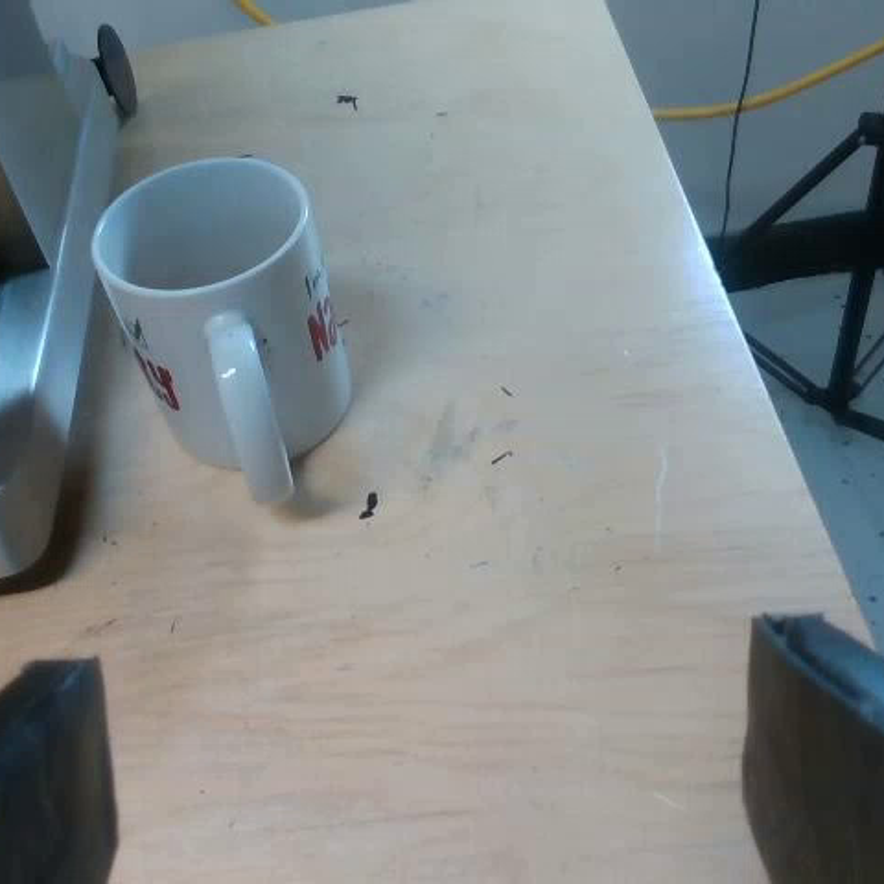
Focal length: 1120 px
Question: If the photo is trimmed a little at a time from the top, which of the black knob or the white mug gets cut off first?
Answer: The black knob

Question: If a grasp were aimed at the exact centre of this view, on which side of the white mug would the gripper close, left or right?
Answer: Right

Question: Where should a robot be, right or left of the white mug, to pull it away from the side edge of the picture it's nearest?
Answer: Right

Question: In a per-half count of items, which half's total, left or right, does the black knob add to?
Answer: Left

